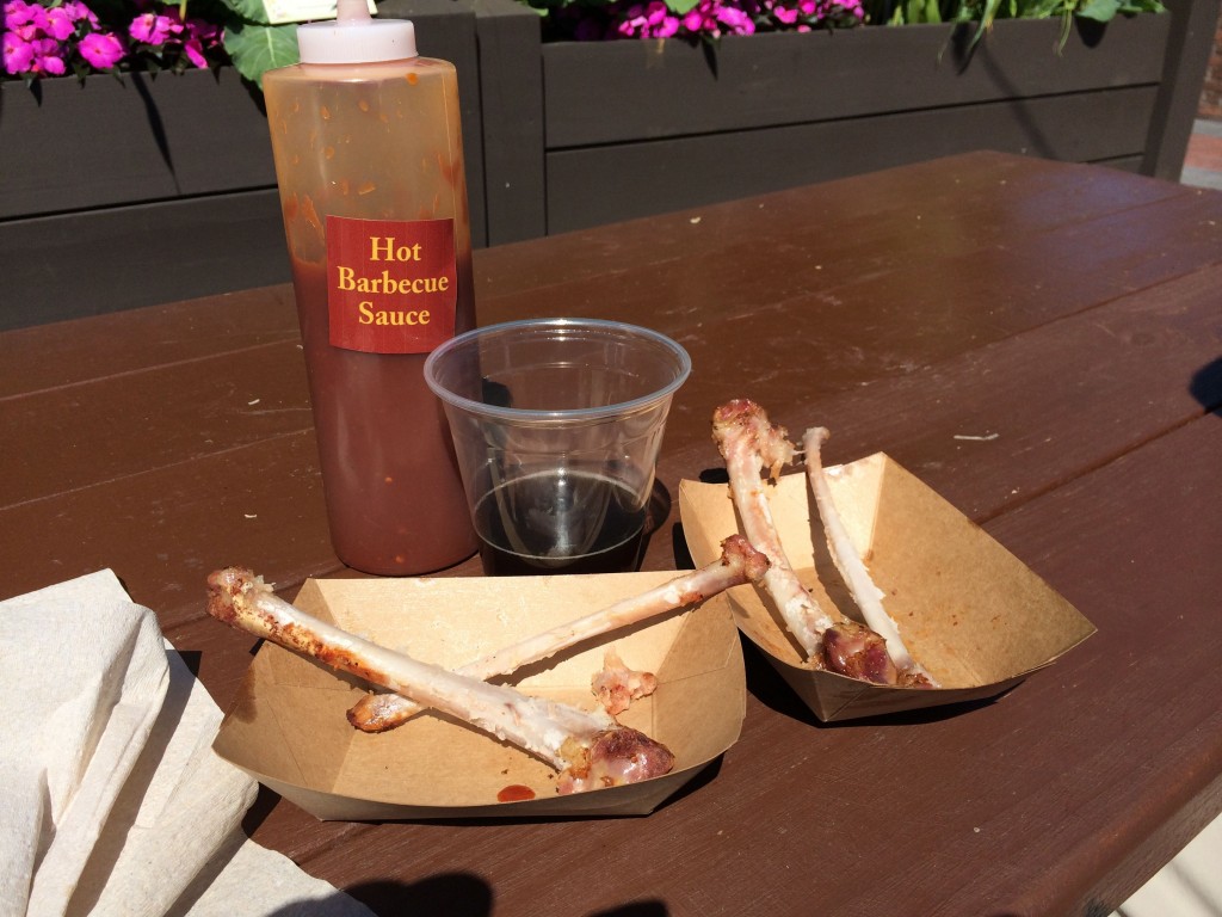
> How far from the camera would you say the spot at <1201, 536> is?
22.0 in
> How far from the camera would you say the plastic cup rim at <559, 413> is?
18.4 in
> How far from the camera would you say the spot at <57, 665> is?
17.6 in
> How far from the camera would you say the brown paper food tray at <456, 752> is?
17.4 in
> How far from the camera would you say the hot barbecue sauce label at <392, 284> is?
19.2 in
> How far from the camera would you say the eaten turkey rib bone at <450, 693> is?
17.2 in
